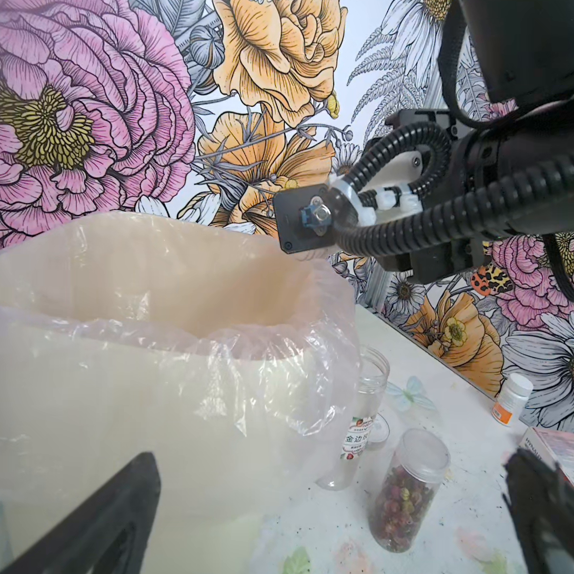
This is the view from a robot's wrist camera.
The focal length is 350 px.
How far is the jar seen at x=420, y=459 from where the picture was taken (cm)? Digits only.
Answer: 36.7
In the real world, how long is the jar seen at x=420, y=459 (cm)? Digits only.
Answer: 13.1
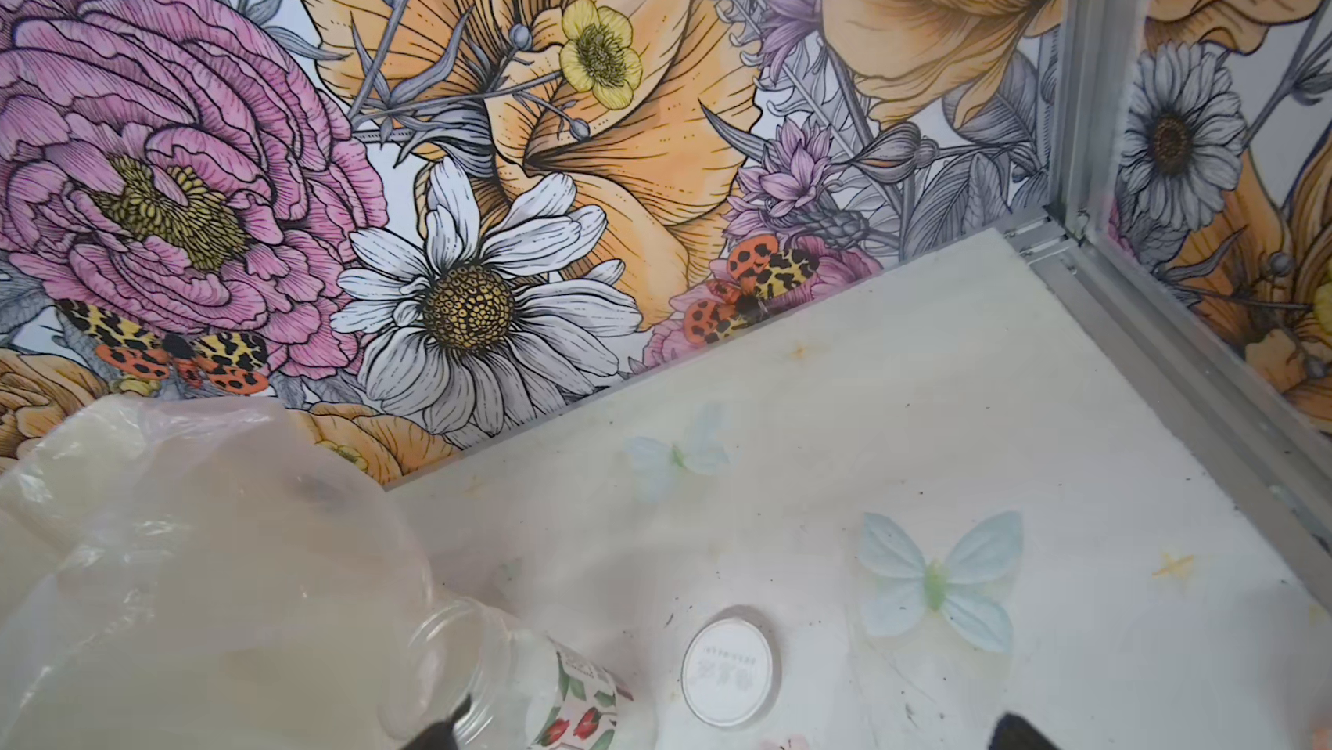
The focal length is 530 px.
How far is the jar seen at x=547, y=720 from where the picture was taken (cm)? Digits only.
Answer: 26.3
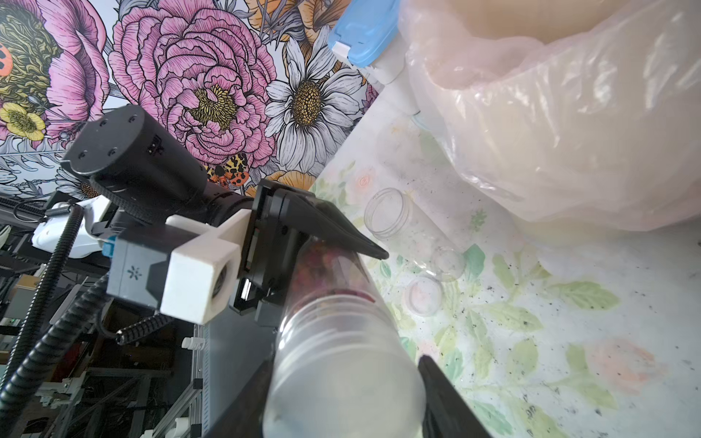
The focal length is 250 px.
How far is the small jar seen at x=398, y=222 from where the picture was taken (cm)? Digits only.
Answer: 25.0
